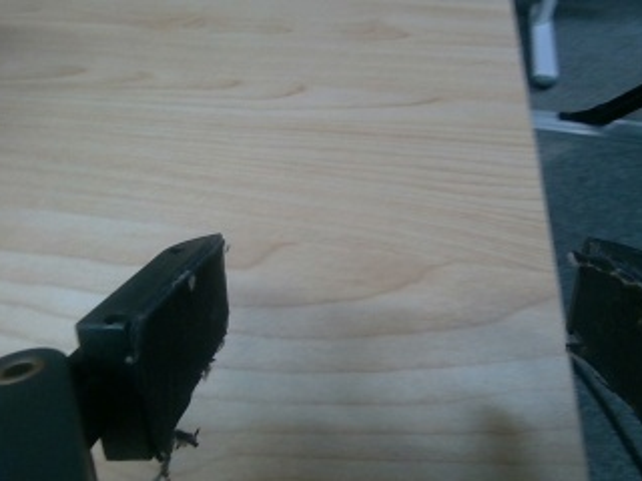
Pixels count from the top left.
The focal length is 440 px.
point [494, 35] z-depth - 24.0 cm
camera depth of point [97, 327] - 6.4 cm
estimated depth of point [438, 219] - 15.6 cm
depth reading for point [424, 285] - 14.0 cm
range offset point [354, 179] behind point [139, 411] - 10.5 cm
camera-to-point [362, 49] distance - 23.5 cm
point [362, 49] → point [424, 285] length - 15.3 cm
